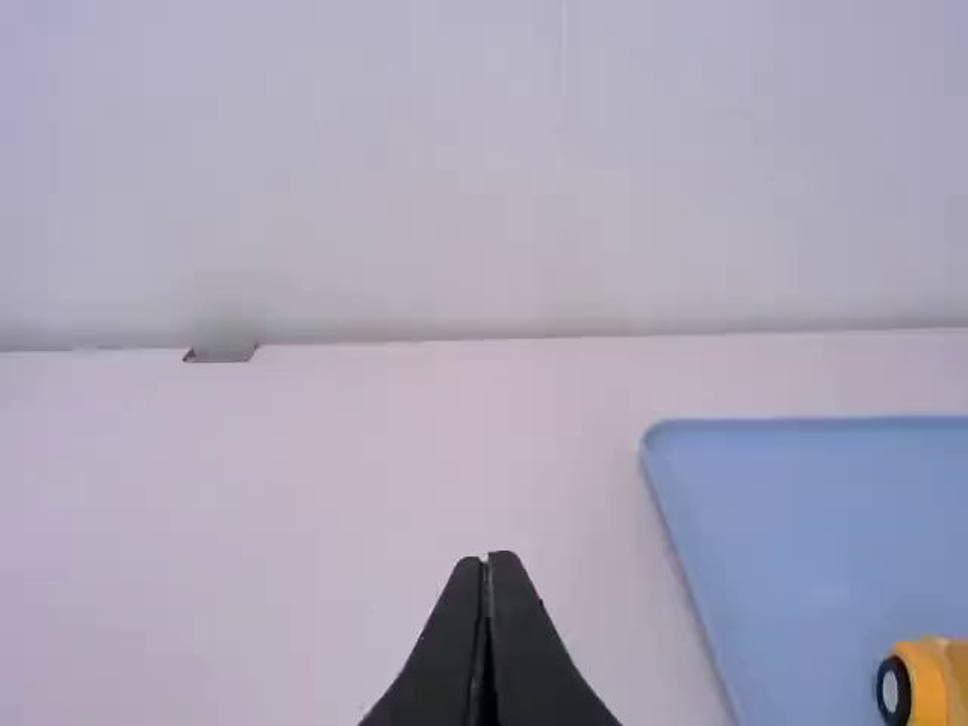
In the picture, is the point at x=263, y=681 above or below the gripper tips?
Below.
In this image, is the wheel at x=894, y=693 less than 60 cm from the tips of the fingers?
Yep.
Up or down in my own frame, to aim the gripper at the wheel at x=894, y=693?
Down.
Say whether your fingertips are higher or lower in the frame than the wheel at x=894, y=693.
Higher.
